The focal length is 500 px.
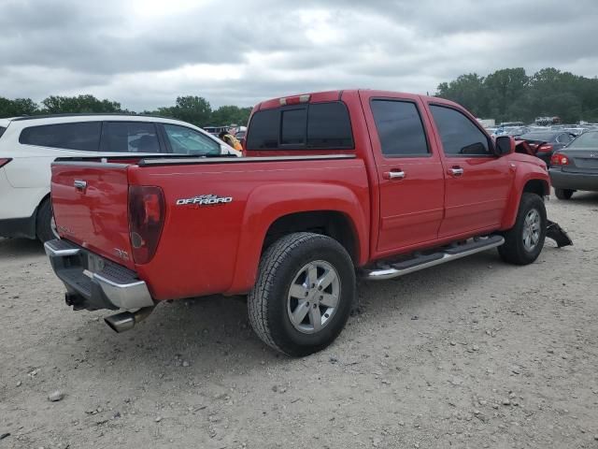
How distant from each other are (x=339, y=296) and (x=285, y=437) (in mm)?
1141

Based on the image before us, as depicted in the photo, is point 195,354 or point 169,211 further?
point 195,354

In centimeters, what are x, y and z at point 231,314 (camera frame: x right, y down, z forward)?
(-57, 76, 422)

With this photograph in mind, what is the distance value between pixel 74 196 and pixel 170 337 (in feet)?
4.21

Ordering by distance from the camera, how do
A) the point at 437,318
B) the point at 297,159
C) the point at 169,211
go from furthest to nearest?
1. the point at 437,318
2. the point at 297,159
3. the point at 169,211

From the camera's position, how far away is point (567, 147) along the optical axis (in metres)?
10.2

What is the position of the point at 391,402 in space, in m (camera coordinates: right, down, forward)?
(0.54, 1.04, 2.91)

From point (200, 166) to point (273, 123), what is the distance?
1.90 metres

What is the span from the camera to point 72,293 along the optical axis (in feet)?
11.1

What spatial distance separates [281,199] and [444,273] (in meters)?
2.83

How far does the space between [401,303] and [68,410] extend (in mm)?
2767

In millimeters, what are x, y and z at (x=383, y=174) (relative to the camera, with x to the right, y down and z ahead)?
(645, -381, 3795)

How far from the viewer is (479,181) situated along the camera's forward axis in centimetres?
475

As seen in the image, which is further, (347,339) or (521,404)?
(347,339)

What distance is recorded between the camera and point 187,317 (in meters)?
4.20

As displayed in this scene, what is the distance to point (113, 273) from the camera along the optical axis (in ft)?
9.71

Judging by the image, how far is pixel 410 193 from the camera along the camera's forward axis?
13.2ft

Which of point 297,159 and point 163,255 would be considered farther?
point 297,159

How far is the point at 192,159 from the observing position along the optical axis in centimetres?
292

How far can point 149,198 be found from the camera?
2.67 m

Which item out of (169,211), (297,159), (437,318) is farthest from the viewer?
(437,318)

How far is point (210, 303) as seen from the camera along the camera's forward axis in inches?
175

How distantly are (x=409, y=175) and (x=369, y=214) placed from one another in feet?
1.73
